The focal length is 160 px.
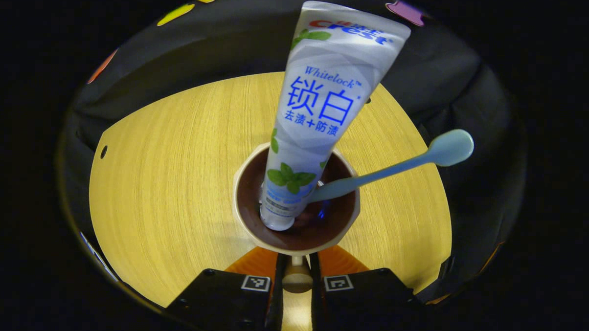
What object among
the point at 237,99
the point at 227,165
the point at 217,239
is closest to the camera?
the point at 217,239

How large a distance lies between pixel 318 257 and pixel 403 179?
0.354 m

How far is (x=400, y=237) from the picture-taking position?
0.878 ft

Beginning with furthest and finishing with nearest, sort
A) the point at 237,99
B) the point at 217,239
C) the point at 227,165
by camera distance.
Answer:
the point at 237,99 > the point at 227,165 > the point at 217,239

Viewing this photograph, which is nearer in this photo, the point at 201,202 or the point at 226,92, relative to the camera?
the point at 201,202

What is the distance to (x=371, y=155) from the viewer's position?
1.147 ft

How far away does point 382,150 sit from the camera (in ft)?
1.182

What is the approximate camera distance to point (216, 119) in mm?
329

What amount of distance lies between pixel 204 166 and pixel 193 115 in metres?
0.177

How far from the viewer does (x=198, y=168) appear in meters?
0.286

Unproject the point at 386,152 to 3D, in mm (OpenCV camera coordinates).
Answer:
(240, -41, 358)

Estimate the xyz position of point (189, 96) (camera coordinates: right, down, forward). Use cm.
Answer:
(-32.4, -24.7, 35.4)

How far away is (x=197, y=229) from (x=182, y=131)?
26.8 cm

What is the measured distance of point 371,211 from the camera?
29.0cm

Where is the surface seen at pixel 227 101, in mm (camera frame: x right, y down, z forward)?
(-172, -188, 348)

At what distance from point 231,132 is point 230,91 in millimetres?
165

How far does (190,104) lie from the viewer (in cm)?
34.3

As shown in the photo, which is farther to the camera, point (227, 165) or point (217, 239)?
point (227, 165)

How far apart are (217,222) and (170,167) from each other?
0.191 metres

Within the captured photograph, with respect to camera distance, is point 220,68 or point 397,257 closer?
point 397,257

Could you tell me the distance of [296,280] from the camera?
7.5 cm

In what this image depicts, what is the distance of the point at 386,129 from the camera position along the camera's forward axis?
392 mm

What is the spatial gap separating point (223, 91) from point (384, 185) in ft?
1.633
